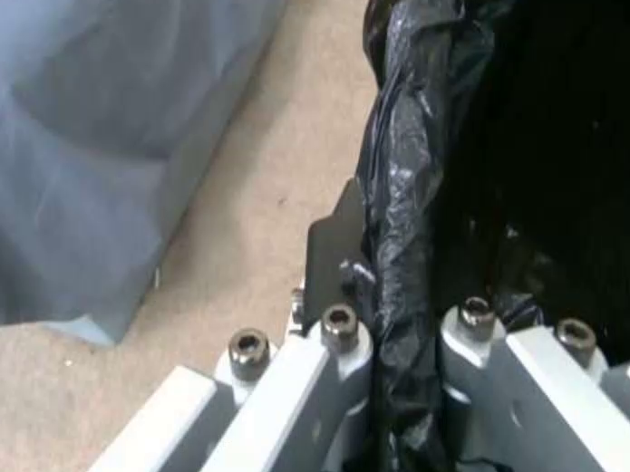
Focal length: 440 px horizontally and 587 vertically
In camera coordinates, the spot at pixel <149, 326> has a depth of 55 cm.
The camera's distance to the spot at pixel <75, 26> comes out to 37 cm.
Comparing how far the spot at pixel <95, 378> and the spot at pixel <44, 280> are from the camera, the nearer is the spot at pixel <44, 280>.
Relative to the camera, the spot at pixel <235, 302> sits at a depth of 53 cm.
